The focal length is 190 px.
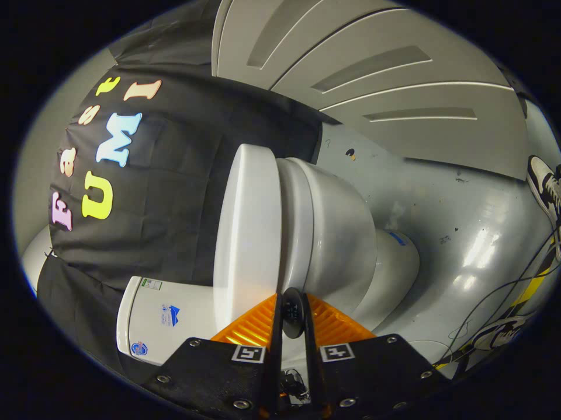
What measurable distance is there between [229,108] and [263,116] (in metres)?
0.179

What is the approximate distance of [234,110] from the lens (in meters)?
0.818

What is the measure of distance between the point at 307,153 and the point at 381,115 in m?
0.752

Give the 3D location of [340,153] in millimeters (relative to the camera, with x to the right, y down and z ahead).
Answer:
(240, -270, 725)

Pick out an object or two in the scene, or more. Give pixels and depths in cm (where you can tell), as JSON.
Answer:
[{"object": "toilet lid", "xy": [247, 233]}, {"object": "floor", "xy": [459, 198], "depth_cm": 31.2}, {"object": "cable", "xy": [516, 282]}, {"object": "seat", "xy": [295, 221]}, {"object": "tank", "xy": [166, 318], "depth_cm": 29.9}]

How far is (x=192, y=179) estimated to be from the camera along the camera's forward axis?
2.848ft

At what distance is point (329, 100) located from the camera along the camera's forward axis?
10.45 inches

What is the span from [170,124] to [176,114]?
2.57 inches

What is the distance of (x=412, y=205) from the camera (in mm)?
434

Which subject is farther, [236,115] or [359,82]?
[236,115]

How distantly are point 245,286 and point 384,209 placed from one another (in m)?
0.526

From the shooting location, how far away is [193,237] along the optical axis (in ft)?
3.120

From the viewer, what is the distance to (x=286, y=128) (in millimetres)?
912

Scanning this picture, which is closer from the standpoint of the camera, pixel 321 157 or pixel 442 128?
pixel 442 128

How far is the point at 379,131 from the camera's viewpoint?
31.3 centimetres

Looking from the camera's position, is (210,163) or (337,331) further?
(210,163)

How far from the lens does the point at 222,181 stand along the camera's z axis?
2.984 feet

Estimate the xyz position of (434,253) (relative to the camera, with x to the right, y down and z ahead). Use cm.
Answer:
(38.0, 12.1, 35.1)
